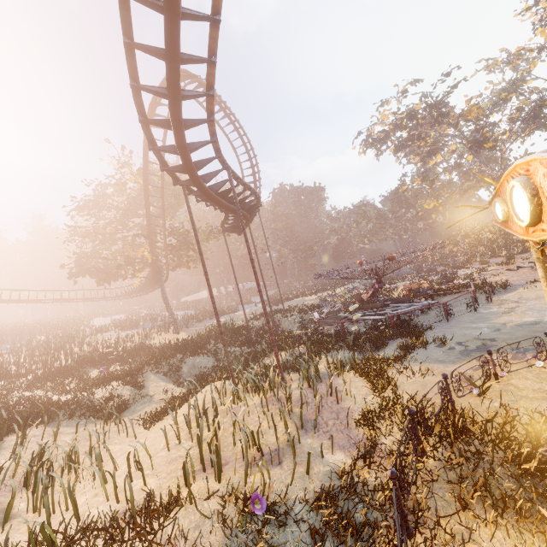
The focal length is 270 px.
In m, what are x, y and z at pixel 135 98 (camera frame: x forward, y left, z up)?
(8.06, 4.07, 5.15)

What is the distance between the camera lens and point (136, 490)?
262 inches

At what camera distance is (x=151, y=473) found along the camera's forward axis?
7.29 meters

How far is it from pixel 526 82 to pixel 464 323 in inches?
1619

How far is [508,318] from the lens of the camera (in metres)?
13.2

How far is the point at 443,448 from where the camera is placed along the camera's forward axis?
21.1 ft

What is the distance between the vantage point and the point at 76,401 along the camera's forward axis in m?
13.2

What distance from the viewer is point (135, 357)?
22156 mm

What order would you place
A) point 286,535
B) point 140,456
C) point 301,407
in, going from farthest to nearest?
point 140,456 > point 301,407 > point 286,535

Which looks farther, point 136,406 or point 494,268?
point 494,268

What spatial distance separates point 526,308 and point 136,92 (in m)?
19.2

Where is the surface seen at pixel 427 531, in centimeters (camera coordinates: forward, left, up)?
(496, -280, -467)

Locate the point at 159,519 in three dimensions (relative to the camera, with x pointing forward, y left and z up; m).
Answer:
(5.20, 2.17, -4.67)

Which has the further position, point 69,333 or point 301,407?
point 69,333

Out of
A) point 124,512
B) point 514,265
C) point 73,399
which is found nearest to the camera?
point 124,512

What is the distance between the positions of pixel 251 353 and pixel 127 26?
56.3ft

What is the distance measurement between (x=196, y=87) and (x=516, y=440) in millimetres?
30888

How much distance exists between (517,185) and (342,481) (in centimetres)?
633

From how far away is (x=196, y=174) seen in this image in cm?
989

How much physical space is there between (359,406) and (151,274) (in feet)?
98.7

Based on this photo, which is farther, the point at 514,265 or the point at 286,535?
the point at 514,265

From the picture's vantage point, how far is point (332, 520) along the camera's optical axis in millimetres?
5270

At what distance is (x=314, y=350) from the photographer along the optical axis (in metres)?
15.3
